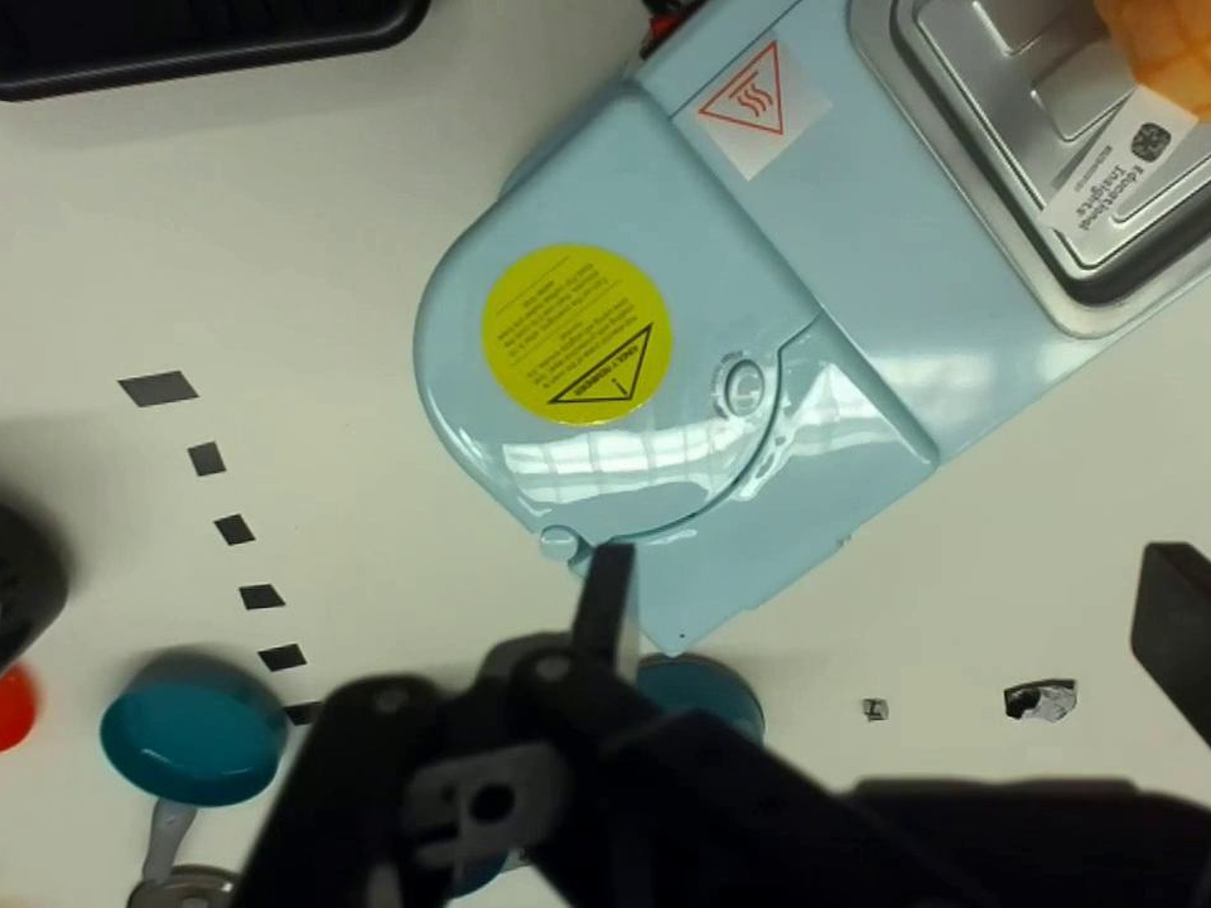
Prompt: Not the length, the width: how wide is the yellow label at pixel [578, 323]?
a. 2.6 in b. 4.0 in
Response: a

